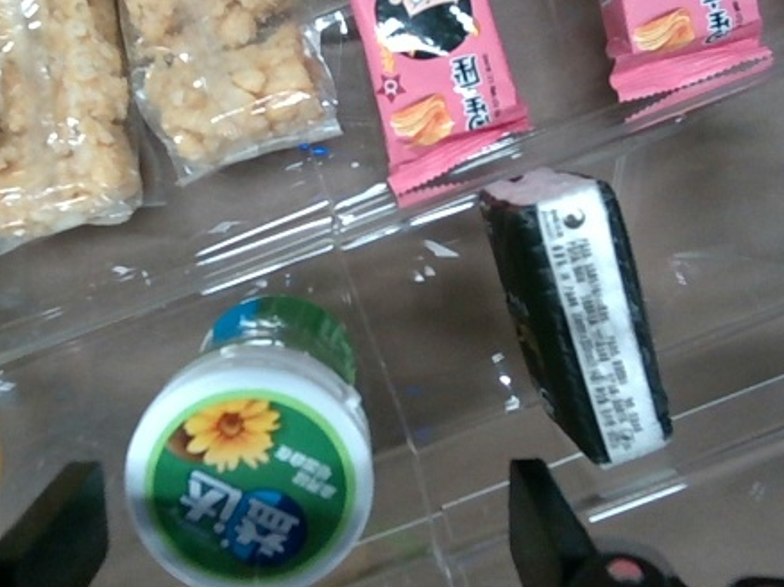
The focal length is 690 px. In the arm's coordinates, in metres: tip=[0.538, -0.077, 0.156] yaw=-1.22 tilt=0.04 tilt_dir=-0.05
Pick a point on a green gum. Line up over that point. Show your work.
Green gum: at (247, 475)
Spot straight below the gripper: (313, 467)
Error right in the picture ≈ -0.015 m
Error up in the picture ≈ 0.001 m
Picture right, in the arm's axes = (cos(yaw), sin(yaw)) = (cos(-1.22), sin(-1.22)) = (0.344, -0.939)
Picture up, in the arm's axes = (-sin(yaw), cos(yaw)) = (0.939, 0.344)
Move = error right * picture right + error up * picture up = -0.015 * (0.344, -0.939) + 0.001 * (0.939, 0.344) = (-0.004, 0.014) m
Goal = tip + move = (0.538, -0.077) + (-0.004, 0.014) = (0.534, -0.063) m
Length of the move = sqrt((-0.004)^2 + 0.014^2) = 0.015 m
Lined up before the move (within 0.02 m)? 0.015 < 0.02, so yes
